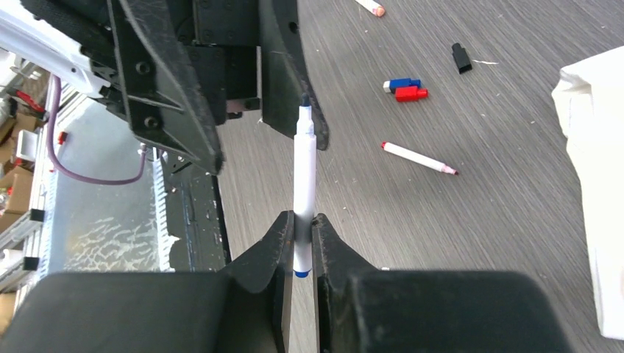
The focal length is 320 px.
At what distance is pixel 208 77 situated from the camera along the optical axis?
0.643ft

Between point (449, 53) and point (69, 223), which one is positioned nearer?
point (449, 53)

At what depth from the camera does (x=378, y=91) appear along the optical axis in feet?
1.265

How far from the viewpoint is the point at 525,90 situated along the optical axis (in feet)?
0.997

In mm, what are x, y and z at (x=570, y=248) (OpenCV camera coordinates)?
(211, 55, 253)

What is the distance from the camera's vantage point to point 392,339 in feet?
0.097

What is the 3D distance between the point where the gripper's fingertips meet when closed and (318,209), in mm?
233

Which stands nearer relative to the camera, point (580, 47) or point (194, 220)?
point (580, 47)

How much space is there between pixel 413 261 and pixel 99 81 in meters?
0.428

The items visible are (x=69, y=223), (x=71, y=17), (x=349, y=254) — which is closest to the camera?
(x=349, y=254)

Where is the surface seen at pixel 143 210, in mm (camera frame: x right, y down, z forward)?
(-285, 52, 547)

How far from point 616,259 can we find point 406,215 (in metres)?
0.158

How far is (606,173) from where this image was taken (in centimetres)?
24.1

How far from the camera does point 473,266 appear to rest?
283mm

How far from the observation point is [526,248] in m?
0.267

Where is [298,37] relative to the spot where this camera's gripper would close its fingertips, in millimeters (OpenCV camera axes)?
(-3, -105, 43)

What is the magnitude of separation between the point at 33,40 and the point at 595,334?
59.6 cm

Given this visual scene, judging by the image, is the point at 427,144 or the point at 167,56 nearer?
the point at 167,56

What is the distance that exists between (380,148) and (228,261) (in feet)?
0.814

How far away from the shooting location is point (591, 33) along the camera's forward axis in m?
0.290

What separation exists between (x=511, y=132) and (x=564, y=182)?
0.062m

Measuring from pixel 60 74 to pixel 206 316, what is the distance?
18.77 inches

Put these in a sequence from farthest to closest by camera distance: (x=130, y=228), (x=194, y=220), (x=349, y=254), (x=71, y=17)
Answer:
(x=130, y=228), (x=194, y=220), (x=71, y=17), (x=349, y=254)

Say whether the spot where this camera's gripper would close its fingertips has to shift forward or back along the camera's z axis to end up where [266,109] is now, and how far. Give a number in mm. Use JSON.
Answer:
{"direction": "forward", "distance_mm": 64}

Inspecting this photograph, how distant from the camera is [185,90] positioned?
0.144m

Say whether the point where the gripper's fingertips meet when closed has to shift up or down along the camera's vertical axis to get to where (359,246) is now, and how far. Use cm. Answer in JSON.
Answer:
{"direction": "down", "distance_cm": 5.3}

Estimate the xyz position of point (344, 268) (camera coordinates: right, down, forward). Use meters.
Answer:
(0.009, 0.023, 0.082)
